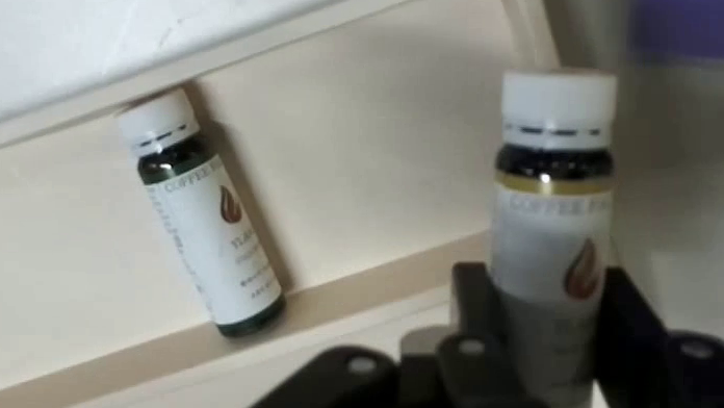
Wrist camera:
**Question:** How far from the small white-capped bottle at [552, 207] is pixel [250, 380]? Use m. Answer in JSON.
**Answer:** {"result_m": 0.163}

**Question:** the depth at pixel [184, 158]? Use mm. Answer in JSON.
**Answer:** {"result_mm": 233}

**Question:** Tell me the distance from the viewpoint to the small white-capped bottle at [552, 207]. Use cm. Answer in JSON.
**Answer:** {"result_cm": 15.0}

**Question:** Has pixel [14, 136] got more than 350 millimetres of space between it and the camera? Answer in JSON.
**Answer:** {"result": false}

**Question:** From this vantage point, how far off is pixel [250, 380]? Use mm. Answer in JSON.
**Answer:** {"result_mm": 278}

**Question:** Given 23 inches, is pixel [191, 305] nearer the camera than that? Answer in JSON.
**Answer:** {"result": true}

